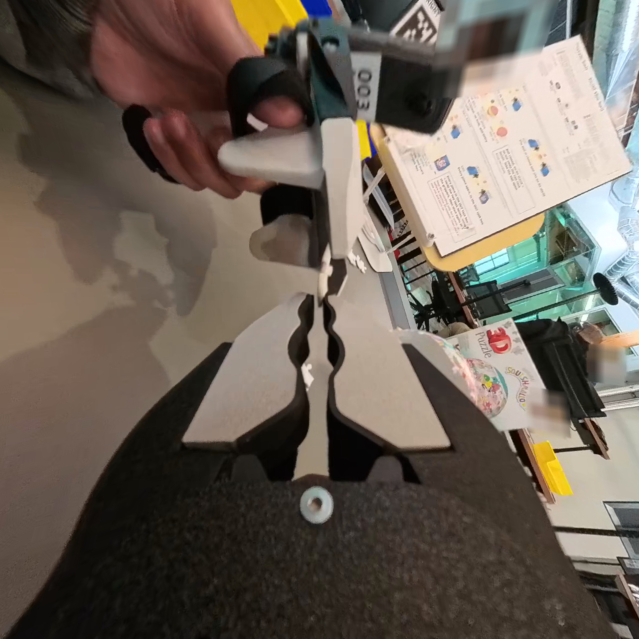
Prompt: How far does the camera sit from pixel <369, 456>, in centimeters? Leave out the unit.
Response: 6.8

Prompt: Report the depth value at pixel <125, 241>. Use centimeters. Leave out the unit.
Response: 17.7

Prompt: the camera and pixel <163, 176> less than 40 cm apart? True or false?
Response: True.

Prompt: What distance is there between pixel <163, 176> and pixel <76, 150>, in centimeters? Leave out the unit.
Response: 5.9

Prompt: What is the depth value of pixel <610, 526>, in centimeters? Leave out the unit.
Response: 403.4

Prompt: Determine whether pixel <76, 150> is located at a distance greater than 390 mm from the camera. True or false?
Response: False.

